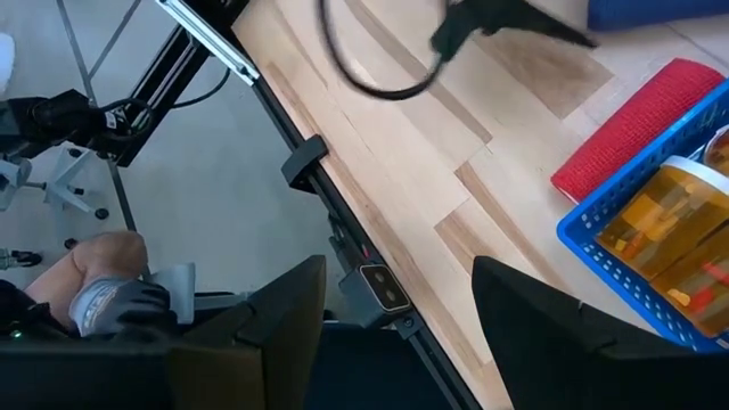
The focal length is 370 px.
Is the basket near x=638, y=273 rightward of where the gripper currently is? Yes
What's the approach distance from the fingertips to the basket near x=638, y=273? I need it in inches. Roughly 4.0 in.
